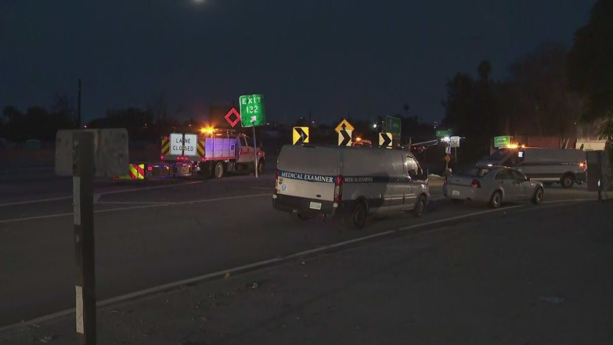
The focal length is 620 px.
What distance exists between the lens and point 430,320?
6.67 m

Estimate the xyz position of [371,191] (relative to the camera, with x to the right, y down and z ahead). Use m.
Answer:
(1.64, 0.49, 15.48)

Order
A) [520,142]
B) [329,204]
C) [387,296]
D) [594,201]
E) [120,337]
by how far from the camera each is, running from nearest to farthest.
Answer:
1. [120,337]
2. [387,296]
3. [329,204]
4. [594,201]
5. [520,142]

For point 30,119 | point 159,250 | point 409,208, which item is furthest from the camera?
point 30,119

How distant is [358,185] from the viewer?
15062mm

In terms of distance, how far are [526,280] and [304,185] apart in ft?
23.5

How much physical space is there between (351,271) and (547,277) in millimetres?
2776

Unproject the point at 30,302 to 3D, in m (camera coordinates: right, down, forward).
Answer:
(-3.63, 1.71, 8.12)

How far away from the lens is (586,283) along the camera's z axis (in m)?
8.34

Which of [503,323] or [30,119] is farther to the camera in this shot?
[30,119]

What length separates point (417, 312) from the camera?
6.97 m

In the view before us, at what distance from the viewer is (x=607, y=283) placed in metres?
8.30

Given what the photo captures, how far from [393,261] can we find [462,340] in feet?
12.6

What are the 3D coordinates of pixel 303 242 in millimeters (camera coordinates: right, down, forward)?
(-66, 1493, 13172)

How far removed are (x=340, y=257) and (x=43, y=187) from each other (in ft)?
59.6

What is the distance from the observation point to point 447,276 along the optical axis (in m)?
8.77

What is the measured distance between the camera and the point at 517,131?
2254 inches

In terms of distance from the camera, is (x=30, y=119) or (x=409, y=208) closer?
(x=409, y=208)

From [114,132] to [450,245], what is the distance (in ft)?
25.5

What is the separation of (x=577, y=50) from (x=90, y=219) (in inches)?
779

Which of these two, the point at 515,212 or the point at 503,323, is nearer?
the point at 503,323

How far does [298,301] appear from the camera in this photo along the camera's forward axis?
7.50 meters

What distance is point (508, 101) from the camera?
5547cm
